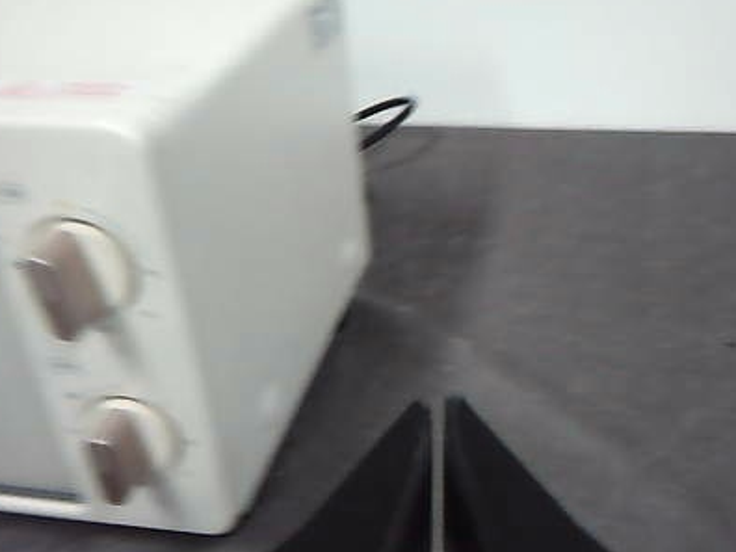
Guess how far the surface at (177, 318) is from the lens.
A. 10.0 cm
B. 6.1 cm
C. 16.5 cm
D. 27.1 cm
D
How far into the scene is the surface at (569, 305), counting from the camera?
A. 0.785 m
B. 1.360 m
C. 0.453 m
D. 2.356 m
C
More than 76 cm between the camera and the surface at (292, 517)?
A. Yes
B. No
B
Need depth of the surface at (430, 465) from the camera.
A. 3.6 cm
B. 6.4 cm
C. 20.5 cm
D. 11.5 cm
D
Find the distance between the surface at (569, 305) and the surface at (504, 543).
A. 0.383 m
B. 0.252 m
A
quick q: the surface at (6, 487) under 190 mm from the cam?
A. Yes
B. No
B
